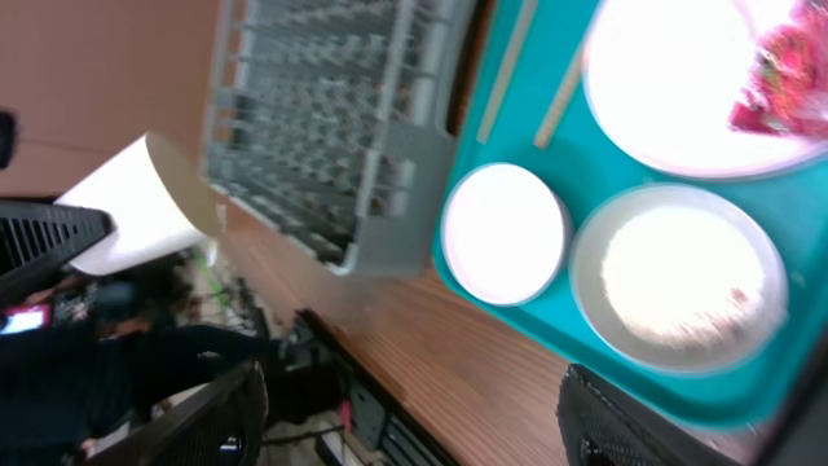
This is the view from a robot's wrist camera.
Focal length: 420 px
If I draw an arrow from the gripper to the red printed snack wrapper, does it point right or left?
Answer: right
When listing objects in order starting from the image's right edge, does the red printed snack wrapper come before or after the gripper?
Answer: before
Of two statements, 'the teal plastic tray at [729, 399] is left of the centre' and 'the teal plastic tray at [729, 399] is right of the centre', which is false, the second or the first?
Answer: the first
